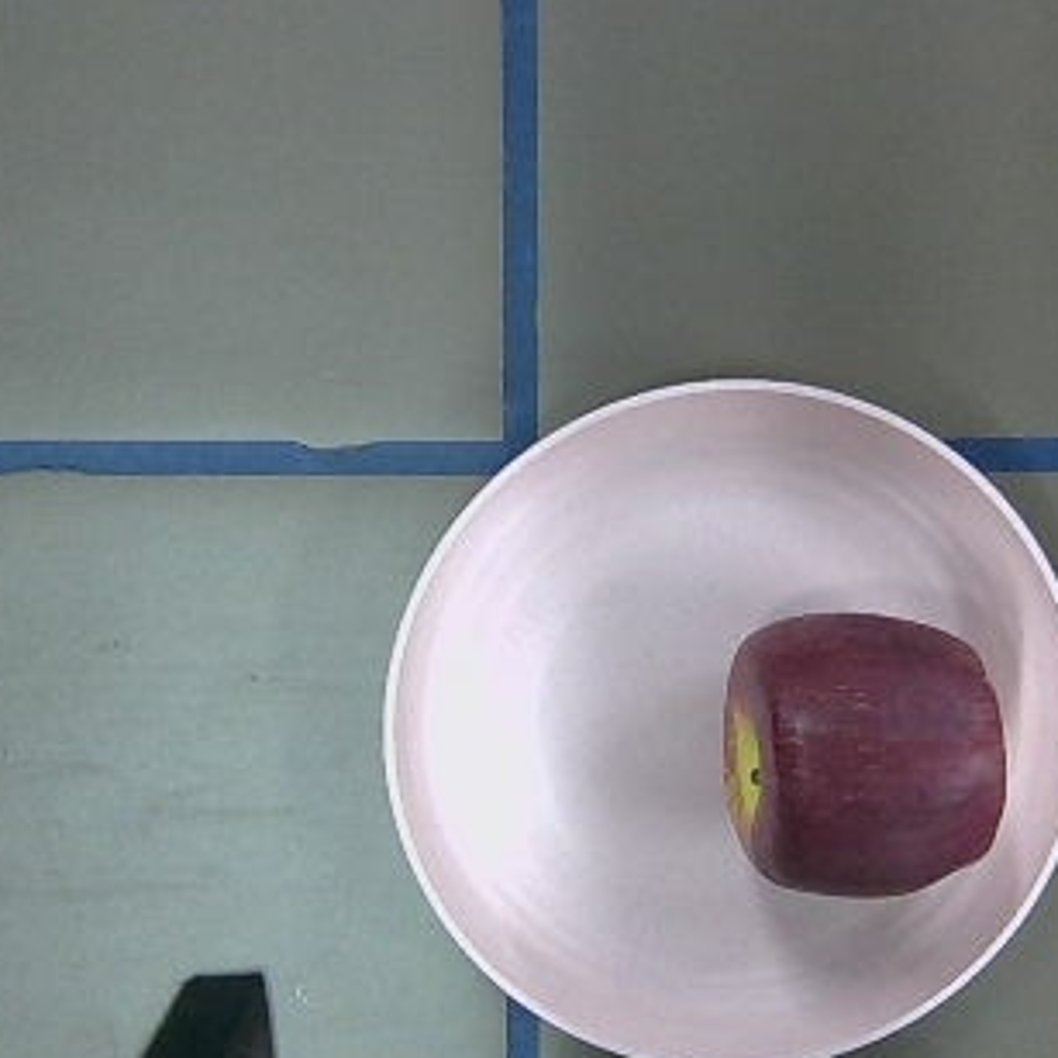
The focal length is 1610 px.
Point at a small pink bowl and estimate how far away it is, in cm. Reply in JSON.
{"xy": [584, 611], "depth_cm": 46.0}
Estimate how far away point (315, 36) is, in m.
0.44
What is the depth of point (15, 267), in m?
0.45
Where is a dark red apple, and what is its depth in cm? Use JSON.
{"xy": [866, 753], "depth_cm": 39.4}
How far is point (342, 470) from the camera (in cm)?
45.7
